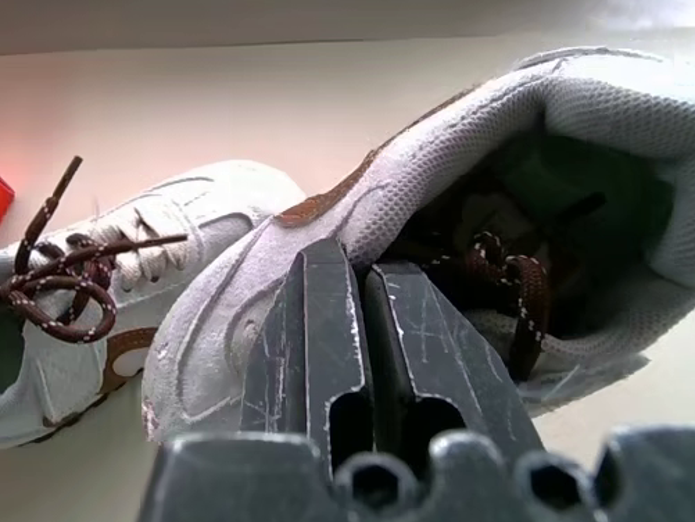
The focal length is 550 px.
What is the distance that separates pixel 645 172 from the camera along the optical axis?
96mm

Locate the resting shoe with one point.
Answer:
[56, 311]

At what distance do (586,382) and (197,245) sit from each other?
13.8 centimetres

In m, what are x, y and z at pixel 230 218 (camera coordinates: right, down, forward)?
(-0.044, -0.016, 0.206)

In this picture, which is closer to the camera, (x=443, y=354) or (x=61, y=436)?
(x=443, y=354)

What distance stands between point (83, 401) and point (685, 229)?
192 millimetres

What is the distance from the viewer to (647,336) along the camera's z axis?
0.341ft

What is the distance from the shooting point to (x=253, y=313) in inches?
4.35

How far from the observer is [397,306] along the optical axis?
0.079 meters

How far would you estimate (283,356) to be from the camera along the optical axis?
6.9 centimetres

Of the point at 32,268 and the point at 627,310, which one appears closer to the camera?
the point at 627,310

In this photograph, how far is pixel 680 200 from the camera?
92 mm

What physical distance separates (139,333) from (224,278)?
0.094 meters

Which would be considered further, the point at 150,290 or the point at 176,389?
the point at 150,290

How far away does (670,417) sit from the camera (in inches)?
7.78

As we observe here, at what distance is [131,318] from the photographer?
19.1 centimetres

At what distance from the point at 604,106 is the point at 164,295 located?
15.4 centimetres

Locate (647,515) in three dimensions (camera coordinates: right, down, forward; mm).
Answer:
(23, 20, 45)
